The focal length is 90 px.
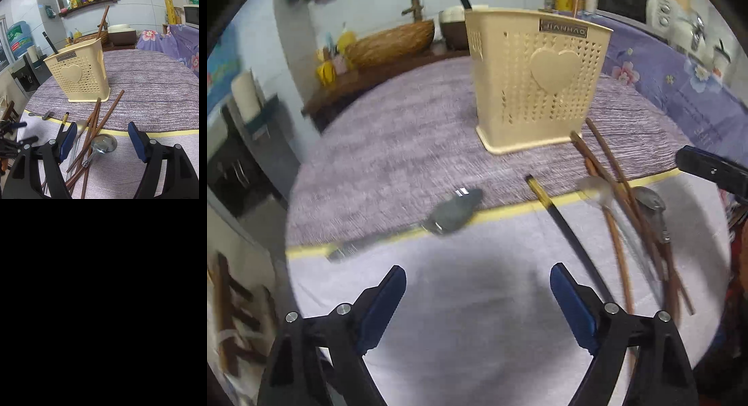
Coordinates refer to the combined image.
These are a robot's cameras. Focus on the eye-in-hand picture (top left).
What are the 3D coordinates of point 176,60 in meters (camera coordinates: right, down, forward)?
(0.368, -0.186, 0.308)

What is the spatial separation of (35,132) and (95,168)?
0.22 metres

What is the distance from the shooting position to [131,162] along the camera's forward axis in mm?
130

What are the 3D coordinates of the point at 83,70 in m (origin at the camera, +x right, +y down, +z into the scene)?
(-0.035, -0.063, 0.195)

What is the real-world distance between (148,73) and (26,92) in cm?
127.7

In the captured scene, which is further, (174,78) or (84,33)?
(84,33)

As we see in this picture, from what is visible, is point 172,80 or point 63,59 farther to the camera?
point 172,80

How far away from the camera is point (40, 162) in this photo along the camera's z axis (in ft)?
0.52

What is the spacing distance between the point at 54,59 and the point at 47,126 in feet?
0.61

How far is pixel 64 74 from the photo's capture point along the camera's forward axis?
0.697 ft

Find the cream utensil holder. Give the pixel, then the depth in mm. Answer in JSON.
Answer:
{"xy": [81, 76], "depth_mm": 209}

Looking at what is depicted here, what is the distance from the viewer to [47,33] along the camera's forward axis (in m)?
0.69

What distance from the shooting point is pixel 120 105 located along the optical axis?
232 mm

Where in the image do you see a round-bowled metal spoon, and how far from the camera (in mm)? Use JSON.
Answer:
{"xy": [103, 144], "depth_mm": 160}

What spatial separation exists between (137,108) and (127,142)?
0.09 meters

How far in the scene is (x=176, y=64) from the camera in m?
0.29

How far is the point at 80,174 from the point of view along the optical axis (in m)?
0.13

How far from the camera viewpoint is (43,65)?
872 millimetres
